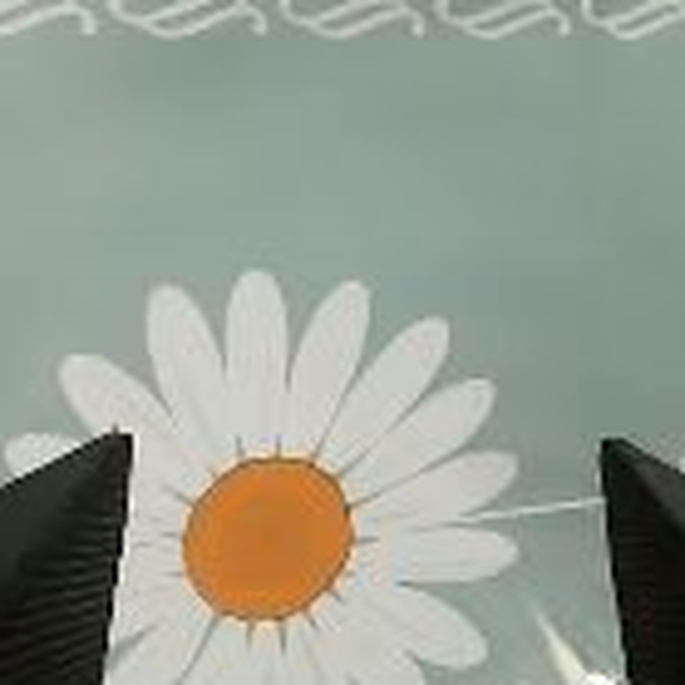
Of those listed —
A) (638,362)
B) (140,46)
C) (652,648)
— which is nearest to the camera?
(652,648)

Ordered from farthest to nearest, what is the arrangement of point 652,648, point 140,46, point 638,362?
point 638,362, point 140,46, point 652,648

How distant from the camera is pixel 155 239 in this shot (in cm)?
25.0

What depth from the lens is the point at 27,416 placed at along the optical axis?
24.8 cm

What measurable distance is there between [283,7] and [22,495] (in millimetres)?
169

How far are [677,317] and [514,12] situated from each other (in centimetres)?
8.5

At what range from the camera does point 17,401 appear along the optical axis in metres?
0.247

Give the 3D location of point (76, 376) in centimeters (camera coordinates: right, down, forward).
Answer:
(-5.5, 0.7, 25.0)

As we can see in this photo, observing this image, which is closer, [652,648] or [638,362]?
[652,648]

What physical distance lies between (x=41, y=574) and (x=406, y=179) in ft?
0.589

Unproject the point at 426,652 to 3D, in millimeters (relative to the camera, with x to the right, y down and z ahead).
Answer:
(20, 74, 285)

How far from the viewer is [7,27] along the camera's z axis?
0.234 meters

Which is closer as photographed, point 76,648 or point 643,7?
point 76,648

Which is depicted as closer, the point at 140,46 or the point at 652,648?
the point at 652,648

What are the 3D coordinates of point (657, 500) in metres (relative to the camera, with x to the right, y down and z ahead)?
(0.028, 0.014, 0.104)

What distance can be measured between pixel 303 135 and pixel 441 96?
0.033 meters

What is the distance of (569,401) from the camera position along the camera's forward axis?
28.4 cm

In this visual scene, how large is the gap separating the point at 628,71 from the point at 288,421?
11.4 cm

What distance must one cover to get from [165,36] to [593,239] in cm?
11.0

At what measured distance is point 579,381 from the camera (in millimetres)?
284

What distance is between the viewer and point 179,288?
0.830 ft

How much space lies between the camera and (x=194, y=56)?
24.6 cm

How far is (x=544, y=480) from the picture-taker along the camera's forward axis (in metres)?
0.286
